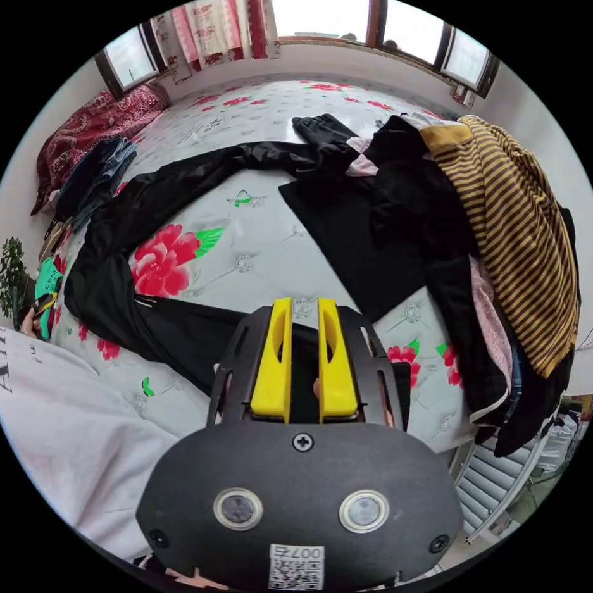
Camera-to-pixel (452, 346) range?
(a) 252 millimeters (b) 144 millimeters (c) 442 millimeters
a
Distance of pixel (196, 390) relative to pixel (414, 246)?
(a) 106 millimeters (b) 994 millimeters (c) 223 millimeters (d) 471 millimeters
d
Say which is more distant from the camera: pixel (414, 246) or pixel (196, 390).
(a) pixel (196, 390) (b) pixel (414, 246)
b
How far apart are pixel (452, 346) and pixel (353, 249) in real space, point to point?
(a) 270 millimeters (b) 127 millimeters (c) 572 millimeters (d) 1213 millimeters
a
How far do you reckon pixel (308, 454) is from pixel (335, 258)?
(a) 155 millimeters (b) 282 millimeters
b
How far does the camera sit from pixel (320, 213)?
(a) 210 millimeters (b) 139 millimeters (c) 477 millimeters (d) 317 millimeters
d
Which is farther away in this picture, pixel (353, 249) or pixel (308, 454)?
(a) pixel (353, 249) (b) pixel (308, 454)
a
